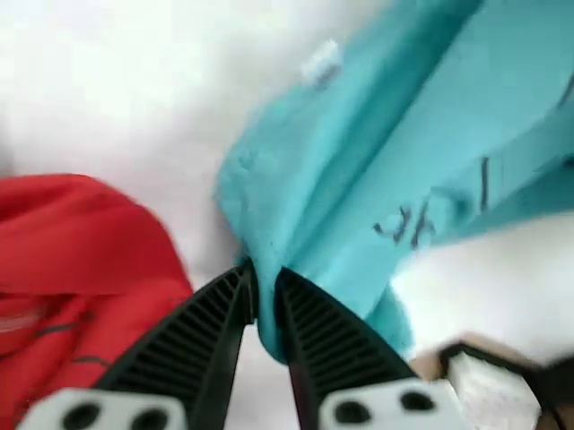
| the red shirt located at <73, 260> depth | 15.7 centimeters |
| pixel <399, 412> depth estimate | 7.1 centimeters |
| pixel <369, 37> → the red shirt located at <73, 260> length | 14.5 centimeters |
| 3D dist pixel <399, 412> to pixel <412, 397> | 0.6 centimeters |
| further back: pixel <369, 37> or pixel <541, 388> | Pixel <541, 388> |
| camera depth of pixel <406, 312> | 22.8 centimeters |
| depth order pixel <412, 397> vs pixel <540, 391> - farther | Pixel <540, 391> |
